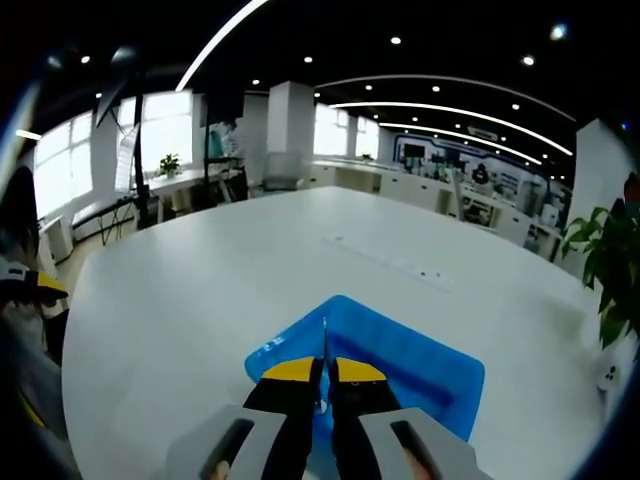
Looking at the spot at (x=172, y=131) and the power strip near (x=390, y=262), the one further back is the spot at (x=172, y=131).
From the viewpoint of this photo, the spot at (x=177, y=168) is 235.1 cm away.
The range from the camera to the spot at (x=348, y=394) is 6.7 cm.
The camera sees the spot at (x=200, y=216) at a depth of 59.2 cm.
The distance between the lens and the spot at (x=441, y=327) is 24.5 cm.
